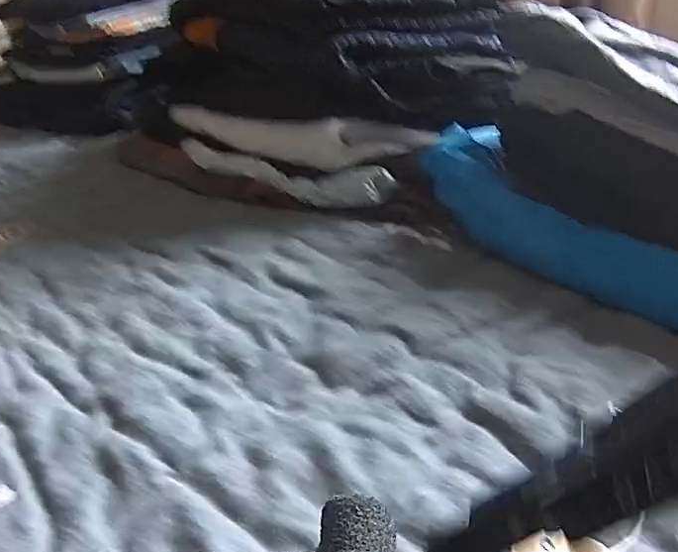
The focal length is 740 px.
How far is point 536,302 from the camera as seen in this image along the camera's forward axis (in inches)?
18.84

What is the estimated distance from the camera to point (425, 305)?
481 mm

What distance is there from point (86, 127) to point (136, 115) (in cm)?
20.7

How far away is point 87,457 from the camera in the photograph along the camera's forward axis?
14.50 inches

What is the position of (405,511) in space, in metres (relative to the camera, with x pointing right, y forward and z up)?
(0.029, 0.316, -0.103)

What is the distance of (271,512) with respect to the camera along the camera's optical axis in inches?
12.79

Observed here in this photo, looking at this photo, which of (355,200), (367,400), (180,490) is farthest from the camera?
(355,200)

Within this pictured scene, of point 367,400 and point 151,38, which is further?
point 151,38

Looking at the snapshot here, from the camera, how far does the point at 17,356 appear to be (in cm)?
47.0

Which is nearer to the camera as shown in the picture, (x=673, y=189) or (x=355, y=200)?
(x=673, y=189)

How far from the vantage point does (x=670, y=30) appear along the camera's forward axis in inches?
52.60

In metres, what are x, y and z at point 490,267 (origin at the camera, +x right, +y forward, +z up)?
(0.108, 0.529, 0.008)

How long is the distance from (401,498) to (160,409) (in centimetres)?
15.2

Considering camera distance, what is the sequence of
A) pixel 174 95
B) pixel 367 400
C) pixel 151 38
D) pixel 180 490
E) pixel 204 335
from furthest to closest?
1. pixel 151 38
2. pixel 174 95
3. pixel 204 335
4. pixel 367 400
5. pixel 180 490

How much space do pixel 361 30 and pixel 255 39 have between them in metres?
0.117

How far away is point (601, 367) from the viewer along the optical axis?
40.7 centimetres

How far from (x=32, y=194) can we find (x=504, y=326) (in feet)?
1.919

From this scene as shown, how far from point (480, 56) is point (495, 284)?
0.244 metres

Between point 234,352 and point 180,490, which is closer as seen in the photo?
point 180,490

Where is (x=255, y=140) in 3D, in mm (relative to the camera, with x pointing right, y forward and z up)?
(-80, 710, 132)

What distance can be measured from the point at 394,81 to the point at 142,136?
1.234 feet

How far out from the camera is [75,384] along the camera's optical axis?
1.417ft

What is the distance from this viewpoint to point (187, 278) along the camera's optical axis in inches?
21.38
